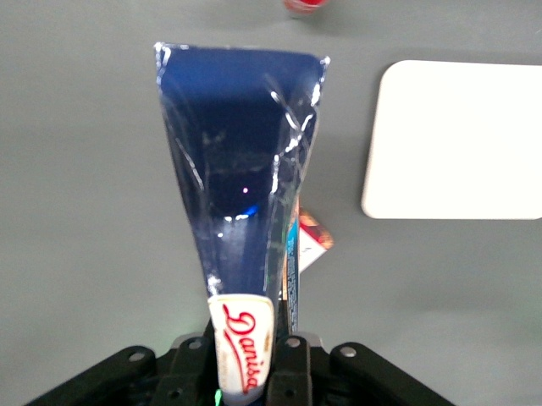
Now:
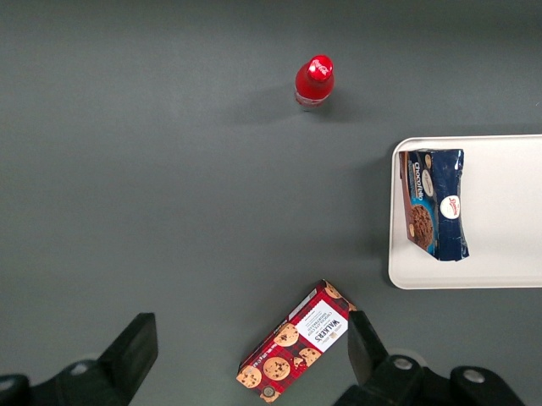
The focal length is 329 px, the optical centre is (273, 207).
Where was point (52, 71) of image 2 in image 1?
out of view
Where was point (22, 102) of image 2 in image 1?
out of view
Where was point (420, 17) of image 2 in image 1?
out of view
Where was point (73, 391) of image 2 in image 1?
on the gripper
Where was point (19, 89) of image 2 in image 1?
out of view
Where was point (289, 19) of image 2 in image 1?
out of view
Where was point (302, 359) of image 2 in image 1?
hidden
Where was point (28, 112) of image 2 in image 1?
out of view
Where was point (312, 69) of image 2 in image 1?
out of view
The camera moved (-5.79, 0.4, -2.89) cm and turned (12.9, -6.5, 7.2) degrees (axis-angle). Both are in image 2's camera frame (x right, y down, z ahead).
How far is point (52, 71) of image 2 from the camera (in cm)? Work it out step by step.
Same point in image 1: out of view, so can't triangulate
Depth ≈ 54.9 cm
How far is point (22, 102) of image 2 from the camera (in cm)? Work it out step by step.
Same point in image 1: out of view, so can't triangulate
Depth ≈ 55.9 cm
